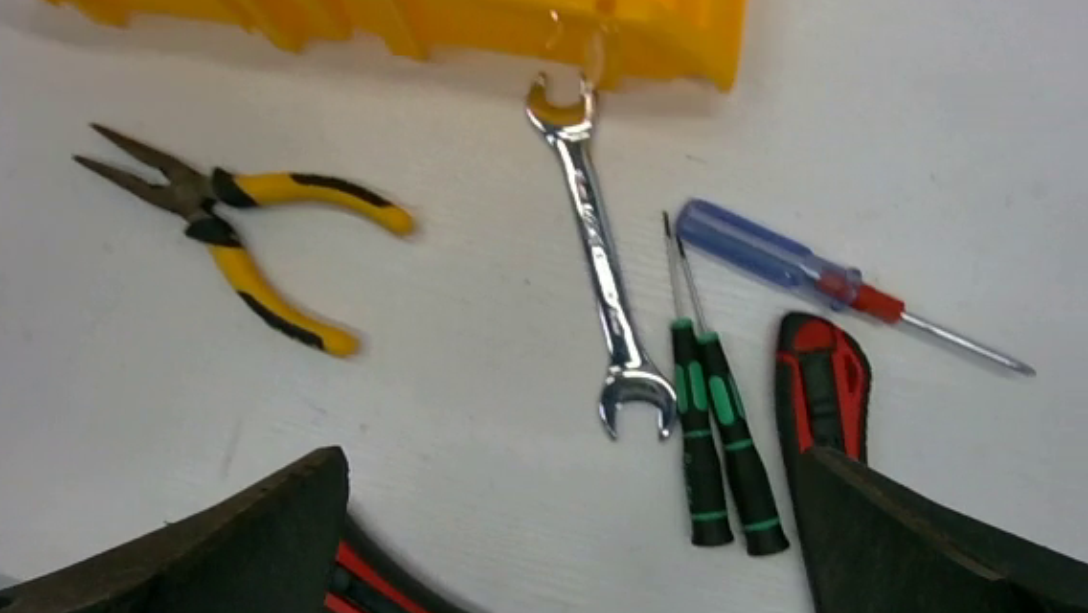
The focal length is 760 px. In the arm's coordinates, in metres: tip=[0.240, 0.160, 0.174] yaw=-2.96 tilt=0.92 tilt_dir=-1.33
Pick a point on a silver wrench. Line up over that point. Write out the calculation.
Silver wrench: pixel (598, 280)
Going straight down, the gripper lands at: (606, 436)
Gap right in the picture ≈ -0.002 m
Gap up in the picture ≈ 0.070 m
Picture right, in the arm's axes = (cos(yaw), sin(yaw)) = (cos(-2.96), sin(-2.96)) = (-0.984, -0.181)
Picture up, in the arm's axes = (-sin(yaw), cos(yaw)) = (0.181, -0.984)
Move = gap right × picture right + gap up × picture up = -0.002 × (-0.984, -0.181) + 0.070 × (0.181, -0.984) = (0.015, -0.069) m
New position = tip + move = (0.240, 0.160) + (0.015, -0.069) = (0.255, 0.091) m
Length of the move = √(0.015² + (-0.069)²) = 0.071 m
Lined up before the move (within 0.02 m)? 0.071 ≥ 0.02, so no
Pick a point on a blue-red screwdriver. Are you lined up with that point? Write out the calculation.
Blue-red screwdriver: pixel (818, 280)
Going straight down, the gripper lands at: (606, 436)
Gap right in the picture ≈ 0.091 m
Gap up in the picture ≈ 0.066 m
Picture right, in the arm's axes = (cos(yaw), sin(yaw)) = (cos(-2.96), sin(-2.96)) = (-0.984, -0.181)
Picture up, in the arm's axes = (-sin(yaw), cos(yaw)) = (0.181, -0.984)
Move = gap right × picture right + gap up × picture up = 0.091 × (-0.984, -0.181) + 0.066 × (0.181, -0.984) = (-0.078, -0.081) m
New position = tip + move = (0.240, 0.160) + (-0.078, -0.081) = (0.162, 0.079) m
Length of the move = √((-0.078)² + (-0.081)²) = 0.112 m
Lined up (within 0.02 m)? 0.112 ≥ 0.02, so no
